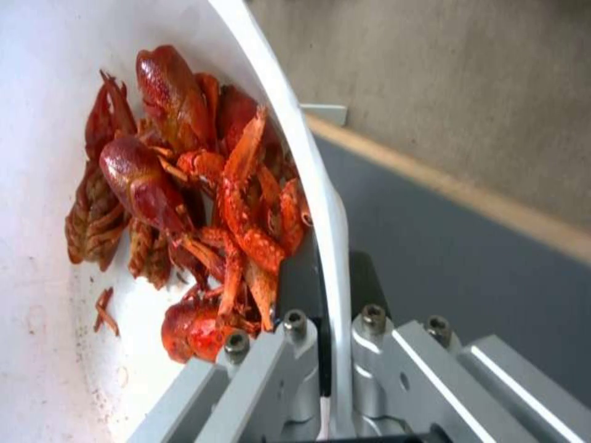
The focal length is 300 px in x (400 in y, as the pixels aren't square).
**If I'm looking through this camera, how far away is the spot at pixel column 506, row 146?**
78.1 cm

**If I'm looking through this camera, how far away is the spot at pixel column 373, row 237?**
32.4 cm

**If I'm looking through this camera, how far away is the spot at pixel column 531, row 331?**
23.8 cm

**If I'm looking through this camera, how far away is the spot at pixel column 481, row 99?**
79.4 cm

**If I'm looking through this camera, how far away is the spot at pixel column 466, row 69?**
80.0 cm

